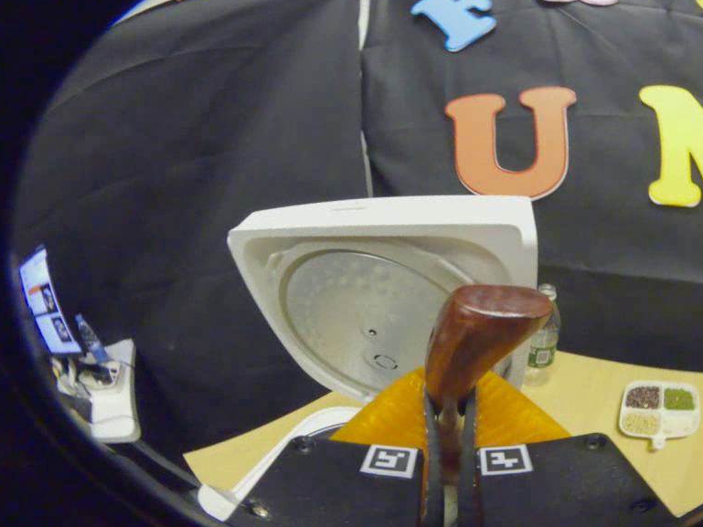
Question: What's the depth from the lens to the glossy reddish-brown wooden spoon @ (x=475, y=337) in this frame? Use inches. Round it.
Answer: 3 in

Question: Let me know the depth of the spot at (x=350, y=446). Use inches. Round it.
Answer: 3 in

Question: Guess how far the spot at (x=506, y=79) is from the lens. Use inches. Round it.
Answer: 19 in

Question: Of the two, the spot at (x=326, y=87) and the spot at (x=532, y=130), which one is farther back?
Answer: The spot at (x=326, y=87)

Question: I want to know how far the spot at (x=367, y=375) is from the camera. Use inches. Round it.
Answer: 9 in

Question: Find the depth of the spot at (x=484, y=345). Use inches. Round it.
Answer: 3 in

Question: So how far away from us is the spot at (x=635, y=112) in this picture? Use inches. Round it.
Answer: 11 in

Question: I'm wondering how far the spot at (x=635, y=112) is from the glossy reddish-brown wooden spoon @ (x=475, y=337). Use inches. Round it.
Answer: 25 in

